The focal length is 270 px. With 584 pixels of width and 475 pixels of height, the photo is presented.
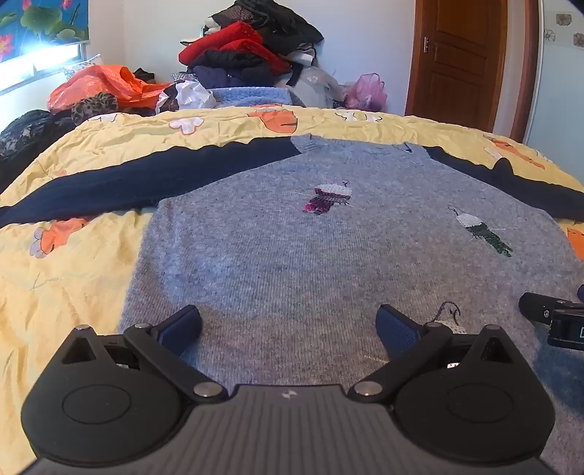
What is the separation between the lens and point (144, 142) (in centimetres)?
37.0

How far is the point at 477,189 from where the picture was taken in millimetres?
278

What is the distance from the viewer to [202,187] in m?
0.246

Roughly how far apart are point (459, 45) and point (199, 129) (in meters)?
2.387

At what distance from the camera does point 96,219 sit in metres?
0.209

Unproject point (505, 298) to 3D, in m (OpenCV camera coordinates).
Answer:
(0.155, 0.039, 0.146)

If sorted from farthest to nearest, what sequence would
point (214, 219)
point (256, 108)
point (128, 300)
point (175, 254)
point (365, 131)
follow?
point (256, 108) > point (365, 131) > point (214, 219) > point (175, 254) > point (128, 300)

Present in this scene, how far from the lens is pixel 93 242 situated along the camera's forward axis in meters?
0.185

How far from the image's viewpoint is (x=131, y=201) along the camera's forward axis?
0.224 metres

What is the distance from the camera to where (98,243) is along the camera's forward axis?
0.184m

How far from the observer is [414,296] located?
0.153 metres

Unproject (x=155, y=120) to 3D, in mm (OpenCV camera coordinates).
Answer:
(-266, -248, 463)

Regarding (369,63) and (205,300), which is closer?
(205,300)

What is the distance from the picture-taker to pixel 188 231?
19.3 centimetres

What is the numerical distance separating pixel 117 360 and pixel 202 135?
374 millimetres

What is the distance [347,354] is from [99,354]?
0.108m

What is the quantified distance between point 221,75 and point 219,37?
27.2 centimetres

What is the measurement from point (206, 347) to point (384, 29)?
7.935 feet

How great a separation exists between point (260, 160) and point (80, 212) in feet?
0.680

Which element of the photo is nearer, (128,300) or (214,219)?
(128,300)

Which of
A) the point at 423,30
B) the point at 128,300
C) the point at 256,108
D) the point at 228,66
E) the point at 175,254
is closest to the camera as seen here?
the point at 128,300

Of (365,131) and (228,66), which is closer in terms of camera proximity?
(365,131)

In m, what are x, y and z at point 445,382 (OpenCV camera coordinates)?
(0.039, 0.034, 0.053)
